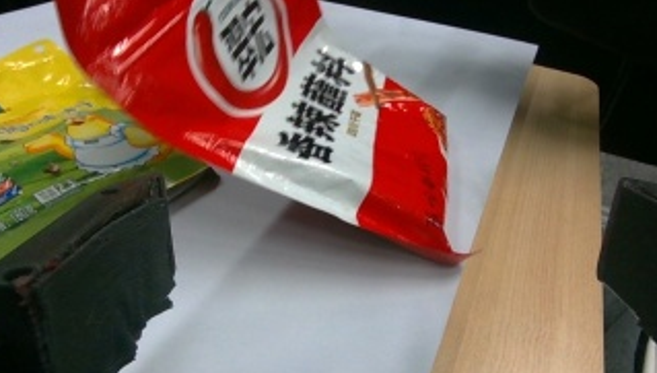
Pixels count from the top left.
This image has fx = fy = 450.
> Which one is more distant from the lens: the spot at pixel (295,343) or the spot at pixel (489,97)?
A: the spot at pixel (489,97)
B: the spot at pixel (295,343)
A
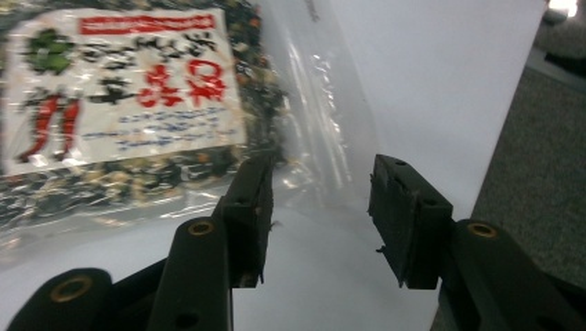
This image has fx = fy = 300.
> Which one is more distant from the lens: the spot at pixel (319,35) or the spot at pixel (521,138)?
A: the spot at pixel (521,138)
B: the spot at pixel (319,35)
A
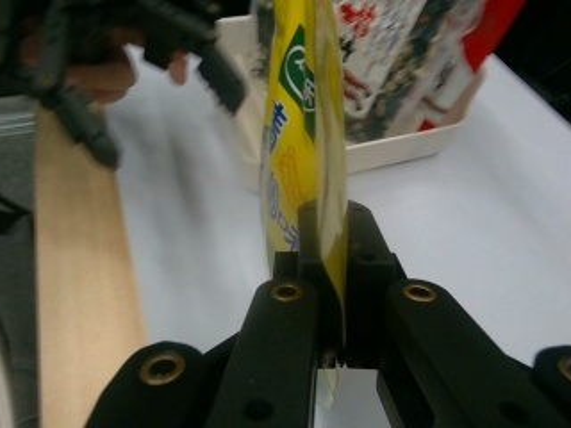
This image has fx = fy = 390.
> Which one is more distant from the lens: the spot at pixel (188,47) or the spot at pixel (404,24)?
A: the spot at pixel (188,47)
B: the spot at pixel (404,24)
B
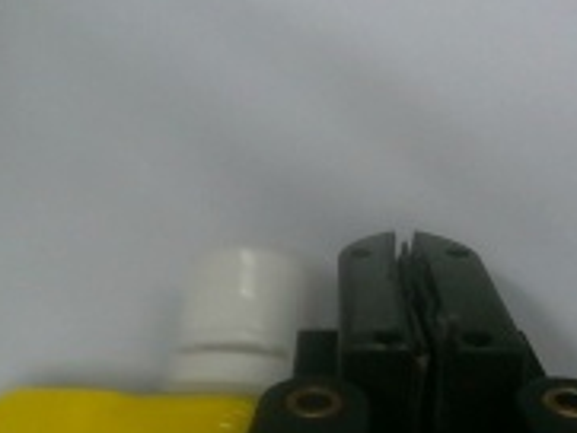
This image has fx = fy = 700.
> Which one is more distant from the lens: the spot at pixel (298,27) or the spot at pixel (7,246)?
A: the spot at pixel (298,27)
B: the spot at pixel (7,246)
A
